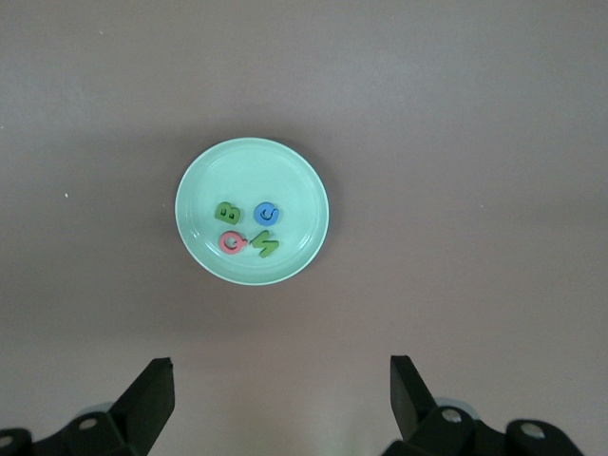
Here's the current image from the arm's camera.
To line up with the pale mint green shallow plate @ (243, 171), the gripper must shift left.
To be level with the pale mint green shallow plate @ (243, 171), the gripper must still advance 32.9 cm.
Per the wrist feed, pointing the jaws at the pale mint green shallow plate @ (243, 171) needs a move up.
